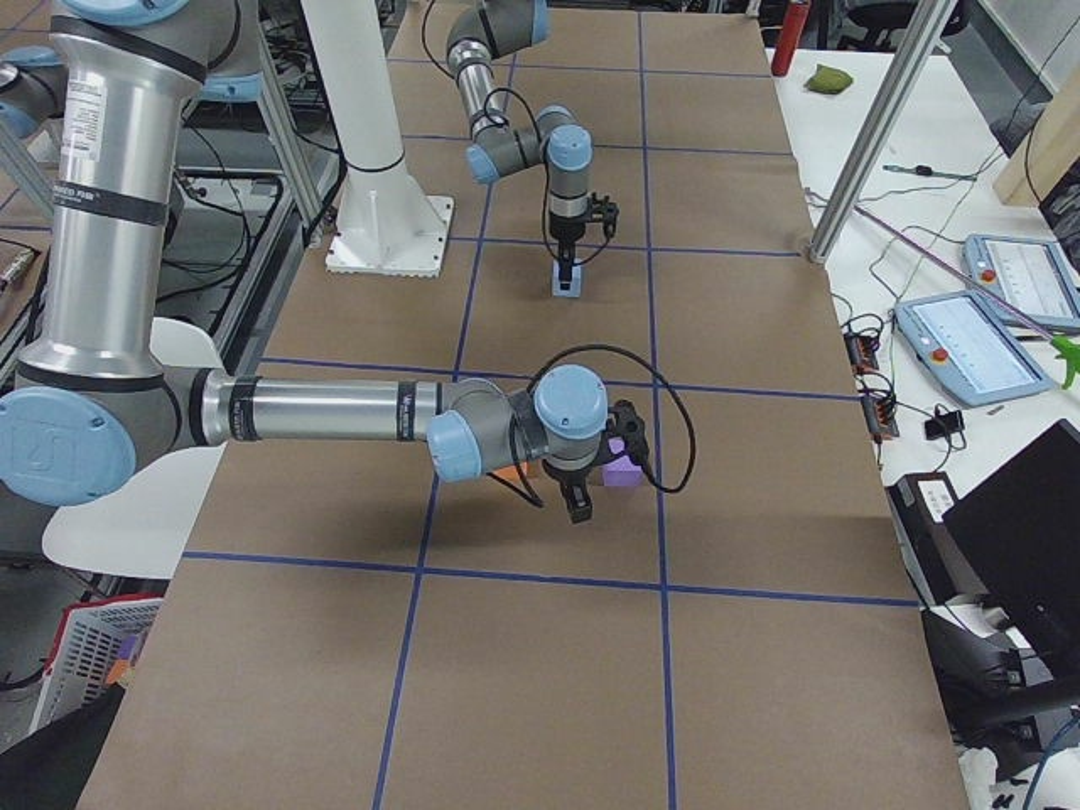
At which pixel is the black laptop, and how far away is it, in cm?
(1020, 527), 86.6 cm
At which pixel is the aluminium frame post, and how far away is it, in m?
(883, 130), 1.151 m
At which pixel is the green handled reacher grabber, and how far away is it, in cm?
(1069, 350), 131.5 cm
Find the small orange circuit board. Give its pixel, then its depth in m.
(863, 350), 1.377 m
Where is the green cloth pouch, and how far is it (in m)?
(826, 80), 2.041 m
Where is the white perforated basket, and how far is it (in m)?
(98, 640), 1.657 m
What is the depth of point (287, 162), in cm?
129.8
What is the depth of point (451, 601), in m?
0.991
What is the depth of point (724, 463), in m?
1.133
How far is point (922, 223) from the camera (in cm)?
167.0
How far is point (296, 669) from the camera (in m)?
0.934
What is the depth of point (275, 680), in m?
0.923
